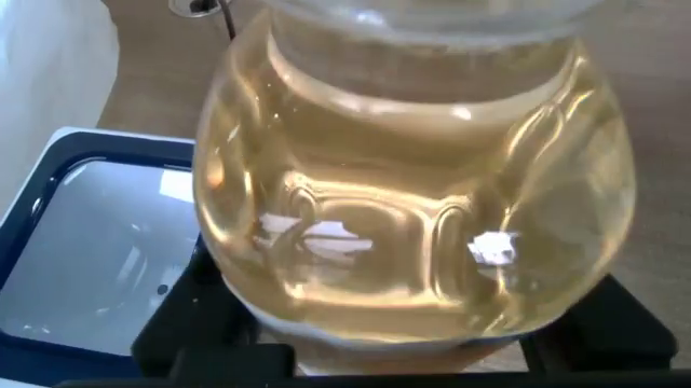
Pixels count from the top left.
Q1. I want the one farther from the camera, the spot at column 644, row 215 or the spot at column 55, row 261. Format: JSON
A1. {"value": "spot at column 644, row 215"}

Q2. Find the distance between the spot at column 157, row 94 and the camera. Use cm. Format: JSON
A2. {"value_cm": 25.4}

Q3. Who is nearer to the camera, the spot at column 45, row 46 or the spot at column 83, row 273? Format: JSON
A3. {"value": "spot at column 83, row 273"}

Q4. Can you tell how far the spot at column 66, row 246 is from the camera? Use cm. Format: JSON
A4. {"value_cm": 12.8}

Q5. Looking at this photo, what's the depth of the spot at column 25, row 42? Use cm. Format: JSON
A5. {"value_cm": 16.1}

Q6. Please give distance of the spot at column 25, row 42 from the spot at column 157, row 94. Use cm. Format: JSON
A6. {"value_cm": 9.4}

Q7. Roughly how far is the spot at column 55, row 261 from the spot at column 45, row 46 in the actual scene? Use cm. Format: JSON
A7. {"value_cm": 11.2}

